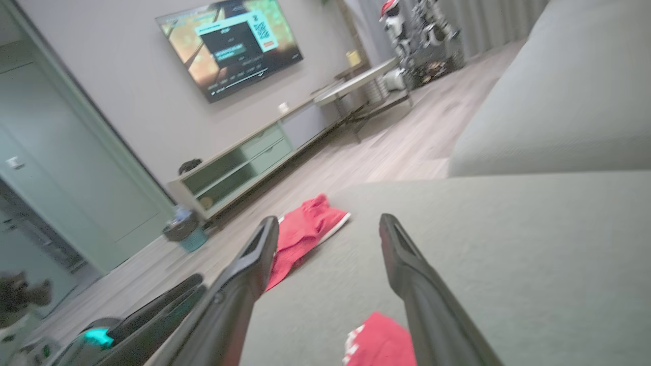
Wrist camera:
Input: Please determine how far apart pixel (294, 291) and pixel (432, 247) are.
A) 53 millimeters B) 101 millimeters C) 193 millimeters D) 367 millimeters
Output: C
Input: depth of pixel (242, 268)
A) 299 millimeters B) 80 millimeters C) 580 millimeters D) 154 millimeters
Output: B
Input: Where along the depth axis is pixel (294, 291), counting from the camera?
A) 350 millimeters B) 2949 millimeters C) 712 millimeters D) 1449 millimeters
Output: A
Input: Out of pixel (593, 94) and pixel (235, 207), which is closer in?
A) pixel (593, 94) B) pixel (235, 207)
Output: A
